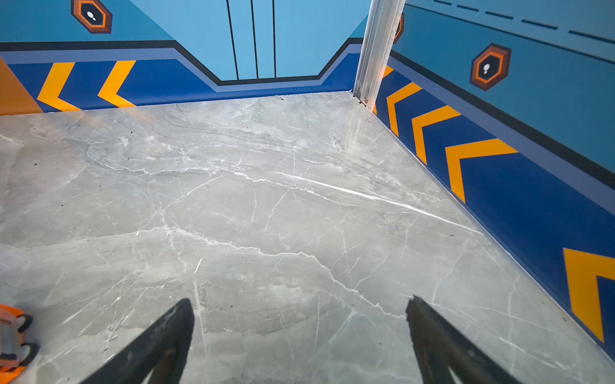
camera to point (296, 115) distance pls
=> 0.365 m.
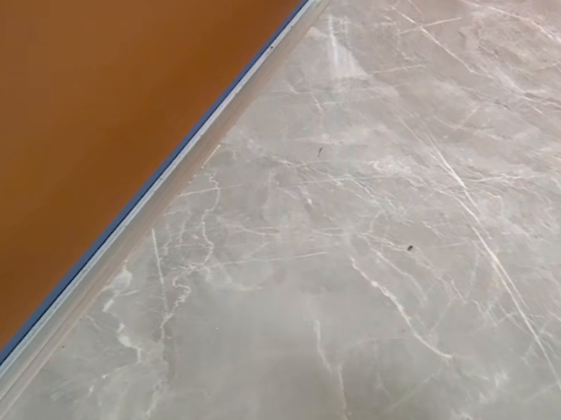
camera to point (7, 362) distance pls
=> 0.319 m.
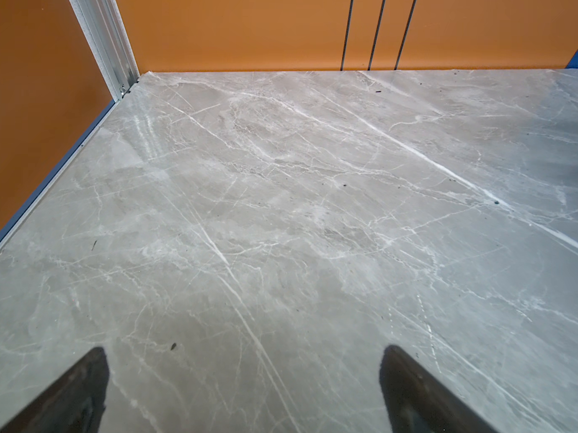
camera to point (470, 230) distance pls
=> 0.228 m.
